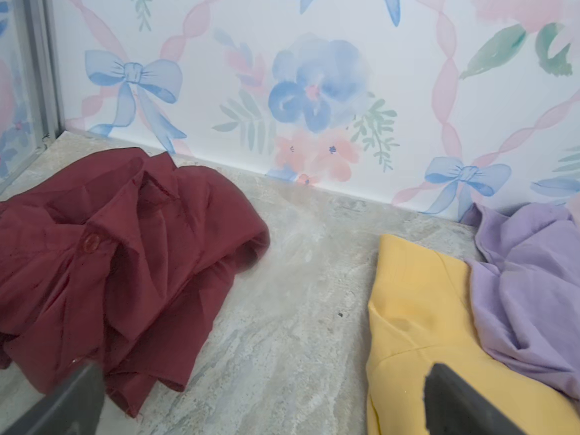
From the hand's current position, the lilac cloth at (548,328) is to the right.
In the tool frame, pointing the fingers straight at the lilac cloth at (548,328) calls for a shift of 29.3 centimeters to the right and 18.3 centimeters down.
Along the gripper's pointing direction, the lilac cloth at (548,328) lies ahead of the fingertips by 18.0 centimeters.
